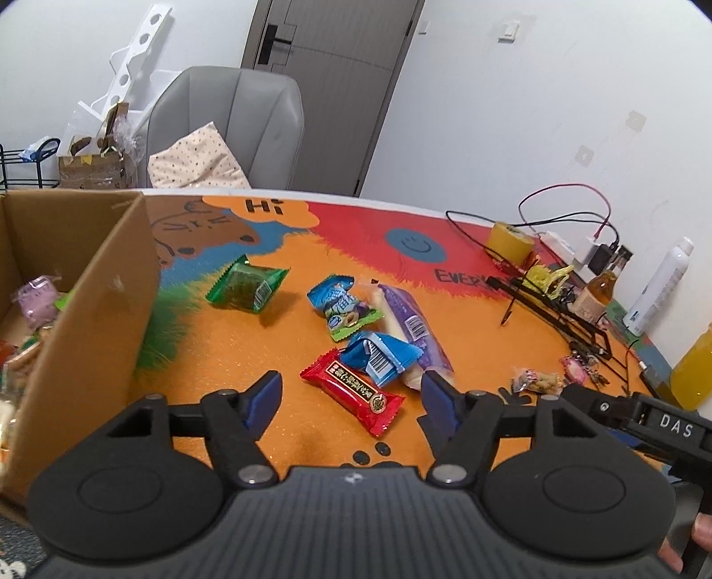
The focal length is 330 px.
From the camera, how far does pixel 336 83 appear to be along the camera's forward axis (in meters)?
1.583

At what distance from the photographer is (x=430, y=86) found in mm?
1343

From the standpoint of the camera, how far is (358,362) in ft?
0.797

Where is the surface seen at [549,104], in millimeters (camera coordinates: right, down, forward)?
(614, -603, 770)

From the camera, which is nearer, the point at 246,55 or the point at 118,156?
the point at 118,156

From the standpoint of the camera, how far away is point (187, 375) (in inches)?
8.33

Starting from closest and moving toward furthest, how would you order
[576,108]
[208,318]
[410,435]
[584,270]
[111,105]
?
1. [410,435]
2. [208,318]
3. [584,270]
4. [576,108]
5. [111,105]

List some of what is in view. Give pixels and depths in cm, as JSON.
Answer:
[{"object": "blue packet", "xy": [381, 356], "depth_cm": 24.0}, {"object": "orange table mat", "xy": [467, 356], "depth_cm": 31.1}, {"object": "long purple-and-white packet", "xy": [412, 328], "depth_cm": 27.3}, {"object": "red snack packet", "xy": [353, 392], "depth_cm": 22.2}, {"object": "cardboard box", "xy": [89, 312], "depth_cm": 11.9}, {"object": "green packet", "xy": [247, 287], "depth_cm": 26.3}]

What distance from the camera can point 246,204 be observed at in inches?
16.84

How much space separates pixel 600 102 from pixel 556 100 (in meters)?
0.169

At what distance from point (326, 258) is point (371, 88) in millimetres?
1738

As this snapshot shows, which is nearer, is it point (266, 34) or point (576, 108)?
point (576, 108)

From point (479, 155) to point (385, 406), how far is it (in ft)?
3.794

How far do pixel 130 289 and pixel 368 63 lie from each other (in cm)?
191.9

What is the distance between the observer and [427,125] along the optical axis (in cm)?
139.4

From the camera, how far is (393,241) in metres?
0.455

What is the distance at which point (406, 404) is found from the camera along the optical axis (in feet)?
0.811

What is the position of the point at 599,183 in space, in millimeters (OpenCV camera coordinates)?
(654, -305, 661)
